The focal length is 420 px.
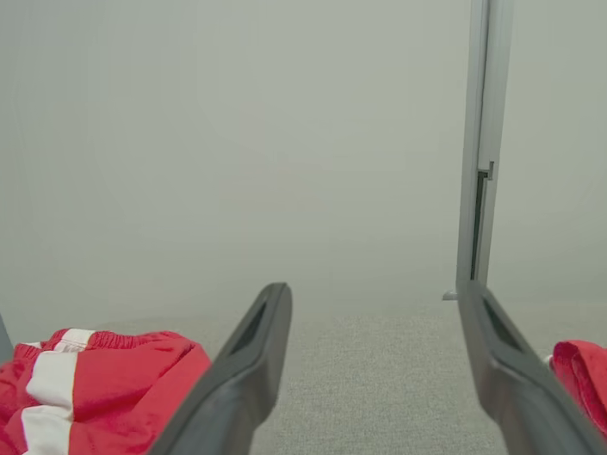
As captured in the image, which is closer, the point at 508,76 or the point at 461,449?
the point at 461,449

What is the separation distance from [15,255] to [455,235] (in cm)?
86.6

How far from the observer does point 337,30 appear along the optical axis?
0.738 metres

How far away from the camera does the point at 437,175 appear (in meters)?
0.777

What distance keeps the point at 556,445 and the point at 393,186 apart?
29.94 inches

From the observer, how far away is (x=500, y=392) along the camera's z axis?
0.070 m

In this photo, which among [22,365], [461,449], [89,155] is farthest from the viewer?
[89,155]

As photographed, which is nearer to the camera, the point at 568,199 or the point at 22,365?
the point at 22,365

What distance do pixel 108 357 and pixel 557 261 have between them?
2.546ft

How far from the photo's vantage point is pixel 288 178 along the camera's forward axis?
81.6cm

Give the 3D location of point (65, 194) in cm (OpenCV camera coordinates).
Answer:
(-43.6, -5.8, 87.8)

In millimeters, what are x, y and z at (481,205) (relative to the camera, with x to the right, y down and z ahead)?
(340, -45, 778)

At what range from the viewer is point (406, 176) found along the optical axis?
786 mm

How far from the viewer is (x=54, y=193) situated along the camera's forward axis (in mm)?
879

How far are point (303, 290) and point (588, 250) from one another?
581mm

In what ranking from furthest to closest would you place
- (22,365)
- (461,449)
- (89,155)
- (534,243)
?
(89,155), (534,243), (22,365), (461,449)

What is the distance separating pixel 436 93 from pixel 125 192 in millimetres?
598

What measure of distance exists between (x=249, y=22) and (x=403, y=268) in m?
0.516

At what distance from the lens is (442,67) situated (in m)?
0.728

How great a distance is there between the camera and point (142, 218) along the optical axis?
0.872 meters

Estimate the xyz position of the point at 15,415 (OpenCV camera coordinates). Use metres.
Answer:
(-0.195, 0.129, 0.310)

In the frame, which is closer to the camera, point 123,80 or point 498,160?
point 498,160

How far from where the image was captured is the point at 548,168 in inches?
28.66
